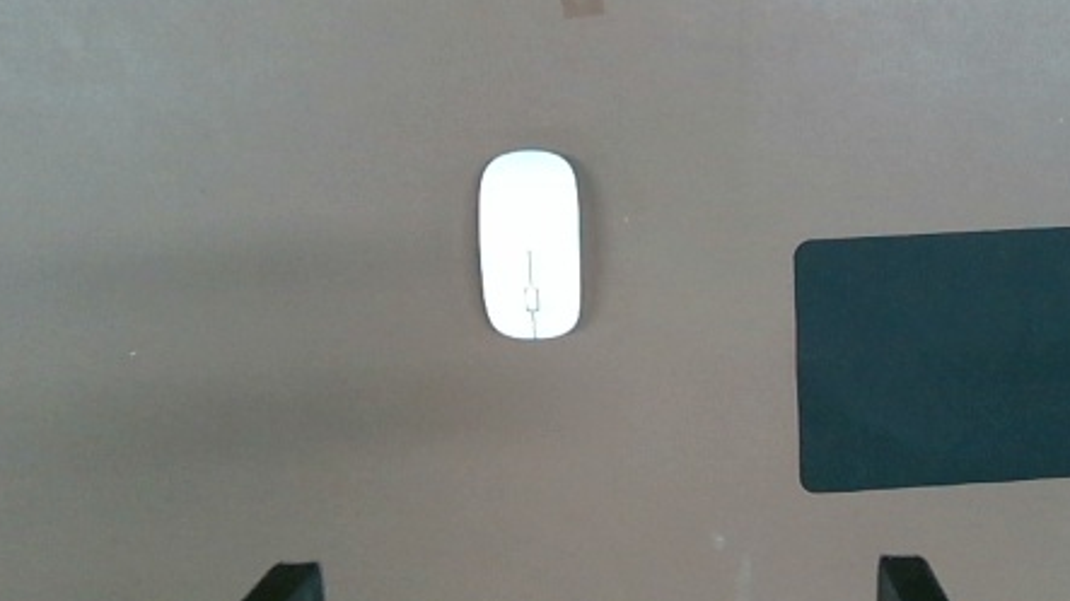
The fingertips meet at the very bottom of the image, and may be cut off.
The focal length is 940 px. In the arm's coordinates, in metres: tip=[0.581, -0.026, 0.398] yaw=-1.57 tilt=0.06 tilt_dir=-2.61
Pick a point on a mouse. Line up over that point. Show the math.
Mouse: pixel (530, 211)
Spot straight below the gripper: (626, 232)
Error right in the image ≈ -0.055 m
Error up in the image ≈ 0.016 m
Image right, in the arm's axes = (cos(yaw), sin(yaw)) = (cos(-1.57), sin(-1.57)) = (0.001, -1.000)
Image up, in the arm's axes = (-sin(yaw), cos(yaw)) = (1.000, 0.001)
Move = error right × image right + error up × image up = -0.055 × (0.001, -1.000) + 0.016 × (1.000, 0.001) = (0.016, 0.055) m
Goal = tip + move = (0.581, -0.026) + (0.016, 0.055) = (0.597, 0.029) m
Length of the move = √(0.016² + 0.055²) = 0.057 m
Lined up before moving (within 0.02 m)? 0.057 ≥ 0.02, so no
